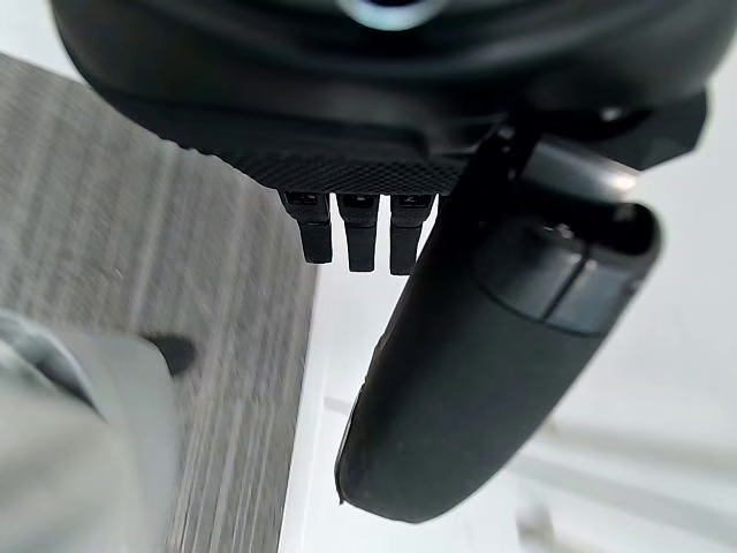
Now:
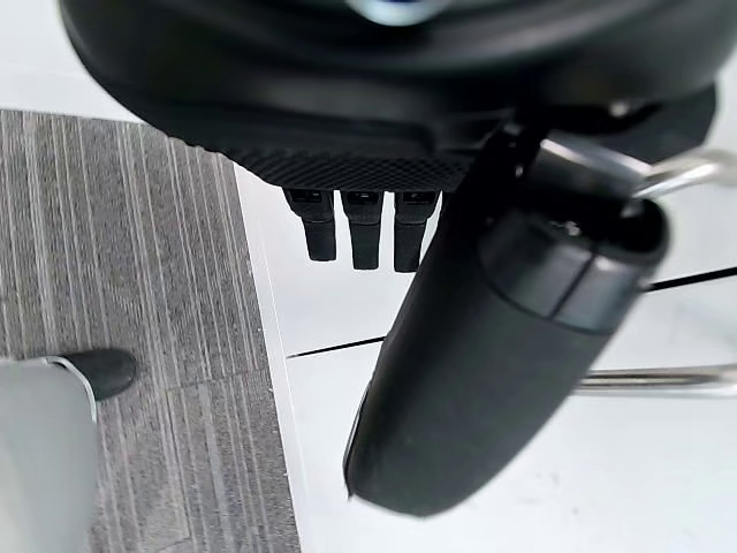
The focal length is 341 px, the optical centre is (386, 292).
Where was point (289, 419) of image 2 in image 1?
[307, 463]
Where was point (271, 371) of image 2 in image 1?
[301, 407]
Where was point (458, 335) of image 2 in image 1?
on the gripper
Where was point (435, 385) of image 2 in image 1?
on the gripper
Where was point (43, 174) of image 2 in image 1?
[179, 181]
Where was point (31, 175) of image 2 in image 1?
[170, 179]
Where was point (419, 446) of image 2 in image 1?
on the gripper
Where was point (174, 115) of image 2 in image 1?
on the gripper
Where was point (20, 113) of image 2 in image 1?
hidden
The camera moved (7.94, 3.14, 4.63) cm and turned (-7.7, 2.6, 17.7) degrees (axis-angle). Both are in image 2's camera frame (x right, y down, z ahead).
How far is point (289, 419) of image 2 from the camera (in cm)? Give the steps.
Same point in image 1: (307, 463)
Lens distortion: small
Corrected for the turn = (307, 463) rotated by (7.7, -2.6, -17.7) degrees = (342, 428)
Disparity in x = 342 - 289 = 53 px
Pixels from centre = 342 - 386 = -44 px
Depth = (focal length · move right - pixels from centre · move ahead) / disparity = (341 · 7.94 - (-44) · 4.63) / 53 = (2707.54 - (-203.72)) / 53 = 2911.26 / 53 = 54.9 cm
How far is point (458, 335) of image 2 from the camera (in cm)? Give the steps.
Same point in image 1: it moves with the camera, so can't triangulate
Estimated depth ≈ 5.4 cm
